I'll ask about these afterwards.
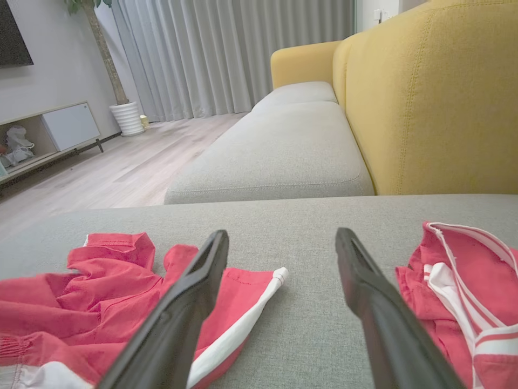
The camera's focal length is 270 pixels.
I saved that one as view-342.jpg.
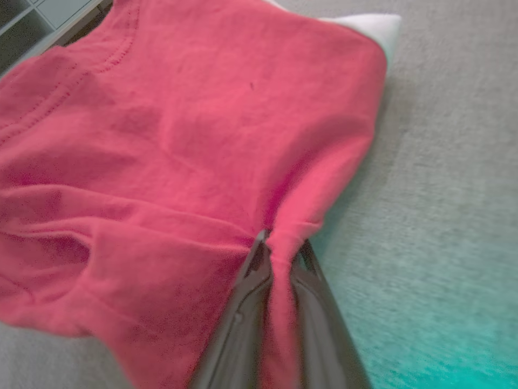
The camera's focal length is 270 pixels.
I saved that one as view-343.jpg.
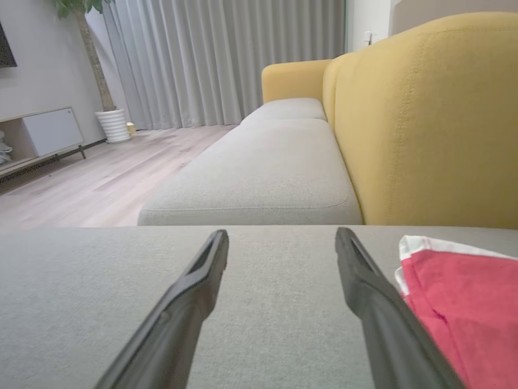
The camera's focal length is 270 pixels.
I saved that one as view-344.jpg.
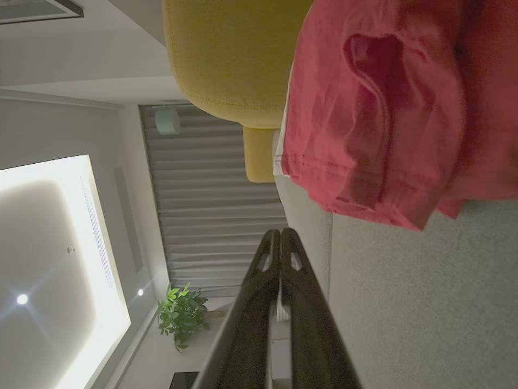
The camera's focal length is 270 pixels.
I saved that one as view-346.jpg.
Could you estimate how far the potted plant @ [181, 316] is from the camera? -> 350.7 centimetres
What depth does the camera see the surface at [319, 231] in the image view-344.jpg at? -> 42.4 centimetres
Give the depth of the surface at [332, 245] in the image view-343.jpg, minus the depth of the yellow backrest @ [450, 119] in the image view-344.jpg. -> -32.2 centimetres
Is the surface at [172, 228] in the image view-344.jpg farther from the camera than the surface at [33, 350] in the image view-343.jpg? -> yes
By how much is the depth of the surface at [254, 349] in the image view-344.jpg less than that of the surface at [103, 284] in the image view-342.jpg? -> 6.0 centimetres
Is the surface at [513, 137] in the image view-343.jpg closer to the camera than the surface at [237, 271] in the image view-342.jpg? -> yes
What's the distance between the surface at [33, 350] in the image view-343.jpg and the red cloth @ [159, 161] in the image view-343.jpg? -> 12.7 centimetres
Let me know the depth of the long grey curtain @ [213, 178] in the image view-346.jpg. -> 401.5 centimetres
